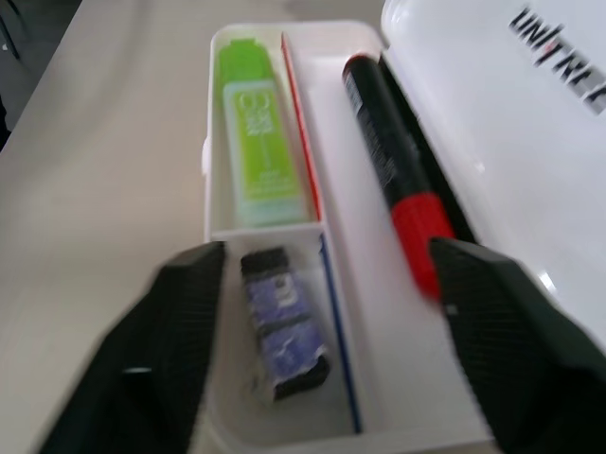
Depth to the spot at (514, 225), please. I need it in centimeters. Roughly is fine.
12 centimeters

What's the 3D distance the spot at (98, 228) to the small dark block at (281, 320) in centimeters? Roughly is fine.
9 centimeters

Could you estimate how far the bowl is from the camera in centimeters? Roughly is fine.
not found

